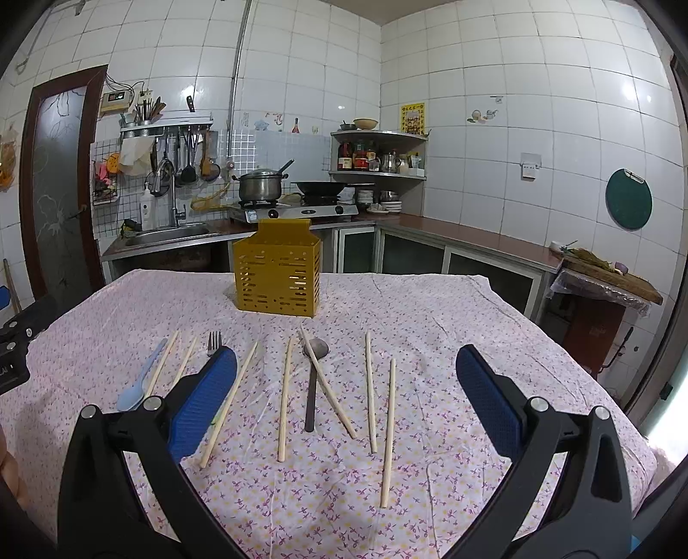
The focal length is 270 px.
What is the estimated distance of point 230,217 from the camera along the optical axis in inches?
59.47

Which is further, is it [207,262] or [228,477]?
[207,262]

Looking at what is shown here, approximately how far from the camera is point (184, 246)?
38.89 inches

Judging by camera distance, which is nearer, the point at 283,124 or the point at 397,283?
the point at 397,283

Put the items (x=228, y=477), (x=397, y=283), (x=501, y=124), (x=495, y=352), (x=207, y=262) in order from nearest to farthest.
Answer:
(x=228, y=477), (x=495, y=352), (x=397, y=283), (x=207, y=262), (x=501, y=124)

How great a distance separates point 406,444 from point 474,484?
0.086 metres

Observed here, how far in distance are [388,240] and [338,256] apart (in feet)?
1.112

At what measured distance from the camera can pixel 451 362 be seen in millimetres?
352

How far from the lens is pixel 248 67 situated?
4.340ft

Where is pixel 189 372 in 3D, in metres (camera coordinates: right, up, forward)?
(-0.211, -0.135, 0.301)

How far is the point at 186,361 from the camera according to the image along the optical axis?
319 millimetres

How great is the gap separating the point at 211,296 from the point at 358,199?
69.21 inches

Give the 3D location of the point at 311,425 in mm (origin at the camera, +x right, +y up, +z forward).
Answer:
(-34, -161, 248)

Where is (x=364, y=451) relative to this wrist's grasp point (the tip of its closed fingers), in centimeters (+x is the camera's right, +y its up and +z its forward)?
(1.9, -13.7, 8.8)

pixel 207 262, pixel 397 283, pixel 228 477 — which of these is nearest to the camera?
pixel 228 477

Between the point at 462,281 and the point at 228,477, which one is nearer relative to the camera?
the point at 228,477

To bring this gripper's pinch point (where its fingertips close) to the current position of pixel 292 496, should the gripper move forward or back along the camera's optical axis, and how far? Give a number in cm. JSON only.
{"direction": "forward", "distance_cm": 3.6}

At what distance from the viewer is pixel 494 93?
4.186ft

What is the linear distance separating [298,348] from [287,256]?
15.8 centimetres

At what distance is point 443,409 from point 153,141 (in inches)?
66.70

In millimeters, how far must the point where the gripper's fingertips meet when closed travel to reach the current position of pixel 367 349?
266

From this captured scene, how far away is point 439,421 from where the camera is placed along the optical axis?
25.0 centimetres

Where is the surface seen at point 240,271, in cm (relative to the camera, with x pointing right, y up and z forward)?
(-19.0, 0.3, 46.4)

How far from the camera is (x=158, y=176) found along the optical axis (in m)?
1.019

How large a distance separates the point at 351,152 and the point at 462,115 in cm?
90.9

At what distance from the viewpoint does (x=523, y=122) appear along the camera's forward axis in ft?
3.923

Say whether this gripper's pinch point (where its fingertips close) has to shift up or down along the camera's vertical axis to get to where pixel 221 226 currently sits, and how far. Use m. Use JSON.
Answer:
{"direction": "up", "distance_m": 0.289}
